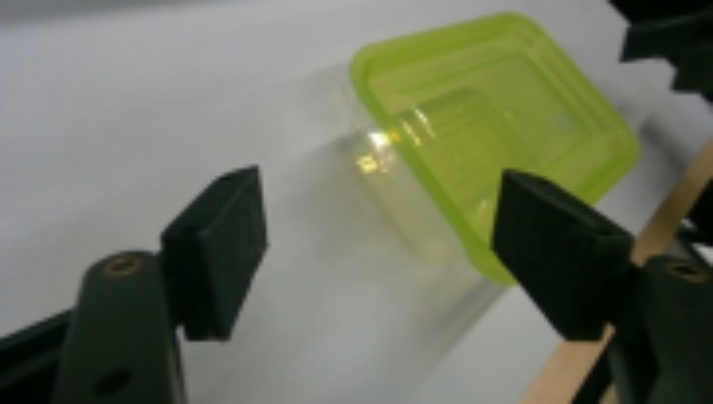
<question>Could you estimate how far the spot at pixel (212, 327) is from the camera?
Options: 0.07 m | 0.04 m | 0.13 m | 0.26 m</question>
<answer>0.07 m</answer>
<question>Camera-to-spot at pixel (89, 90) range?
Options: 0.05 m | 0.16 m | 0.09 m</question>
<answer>0.16 m</answer>
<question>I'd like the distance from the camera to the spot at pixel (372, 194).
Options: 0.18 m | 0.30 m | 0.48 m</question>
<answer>0.18 m</answer>
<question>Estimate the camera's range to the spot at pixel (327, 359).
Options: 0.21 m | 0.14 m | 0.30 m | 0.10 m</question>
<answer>0.14 m</answer>
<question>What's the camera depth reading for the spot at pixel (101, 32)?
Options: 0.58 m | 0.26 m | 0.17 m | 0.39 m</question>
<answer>0.17 m</answer>
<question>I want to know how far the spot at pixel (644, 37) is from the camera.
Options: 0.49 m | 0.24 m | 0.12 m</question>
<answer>0.24 m</answer>
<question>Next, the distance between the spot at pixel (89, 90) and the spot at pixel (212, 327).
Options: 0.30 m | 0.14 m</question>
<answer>0.14 m</answer>
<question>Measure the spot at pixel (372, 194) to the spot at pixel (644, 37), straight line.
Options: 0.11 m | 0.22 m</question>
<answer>0.22 m</answer>
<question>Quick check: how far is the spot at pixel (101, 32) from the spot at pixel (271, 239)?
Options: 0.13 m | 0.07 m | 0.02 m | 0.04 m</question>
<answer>0.13 m</answer>
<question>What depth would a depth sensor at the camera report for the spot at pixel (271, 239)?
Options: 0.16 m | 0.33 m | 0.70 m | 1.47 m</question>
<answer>0.16 m</answer>
